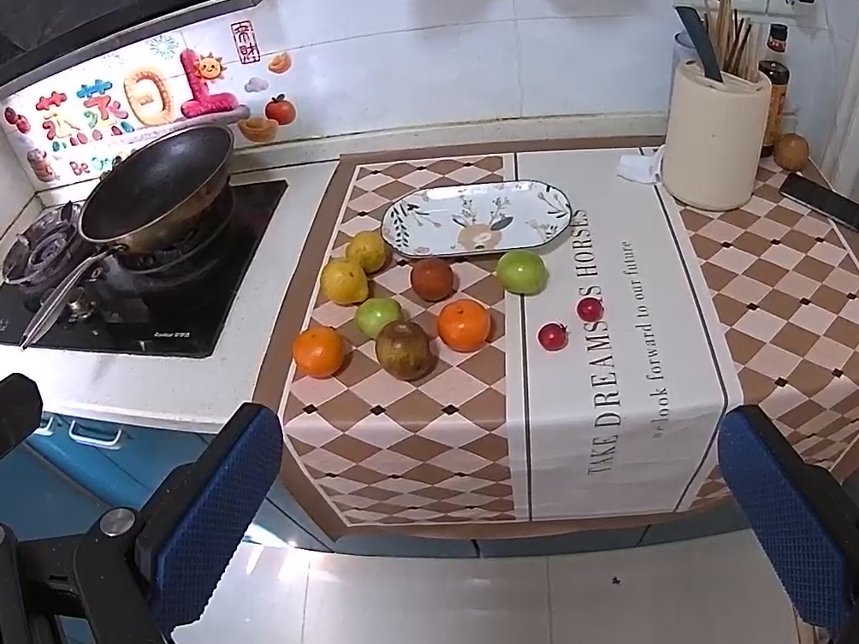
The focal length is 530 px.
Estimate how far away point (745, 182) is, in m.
0.754
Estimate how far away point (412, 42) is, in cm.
83.5
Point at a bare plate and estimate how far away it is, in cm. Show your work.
Location: (477, 217)
Edge pixels: (382, 227), (573, 210)
Size in the image = √((573 - 382)² + (227 - 210)²) = 192 px
True size ≈ 28.4 cm
Distance = focal length × true size / size in the image = 530 × 28.4 / 192 = 78.4 cm
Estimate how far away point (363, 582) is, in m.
1.076
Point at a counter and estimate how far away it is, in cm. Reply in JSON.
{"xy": [178, 391], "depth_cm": 60.0}
